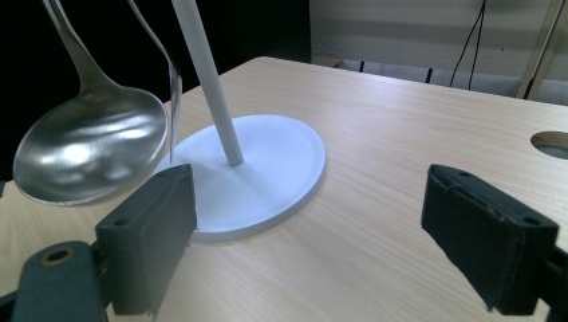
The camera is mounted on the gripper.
1. farther from camera: point (553, 89) or point (405, 132)? Format: JSON
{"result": "point (553, 89)"}
2. farther from camera: point (457, 211) or point (537, 43)? Format: JSON
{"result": "point (537, 43)"}
3. farther from camera: point (488, 40) or point (251, 278)? Format: JSON
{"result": "point (488, 40)"}
4. Give me the range from the camera to point (295, 176). I need it in metres. Format: JSON
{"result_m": 0.300}
5. Calculate the distance from point (457, 211) to point (553, 89). I need it in metres. Format: JSON
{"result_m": 1.469}
6. How far are point (295, 176) and point (251, 278) from each other in metres? Format: JSON
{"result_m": 0.111}
7. In the actual world, point (405, 132) is how far from point (537, 43) in metres? Format: JSON
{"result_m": 1.133}
